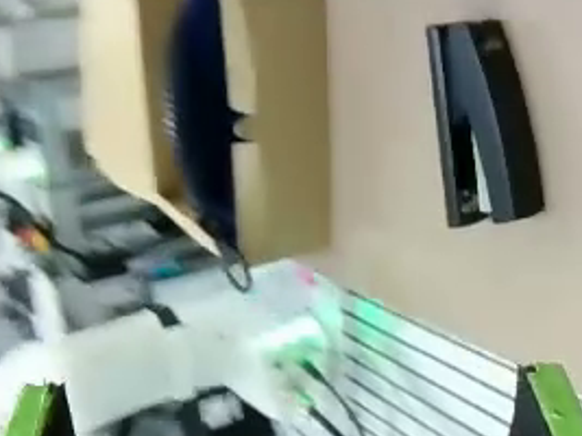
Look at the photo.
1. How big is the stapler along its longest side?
It's about 11.4 cm long.
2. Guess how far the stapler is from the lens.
Roughly 42.1 cm from the viewpoint.
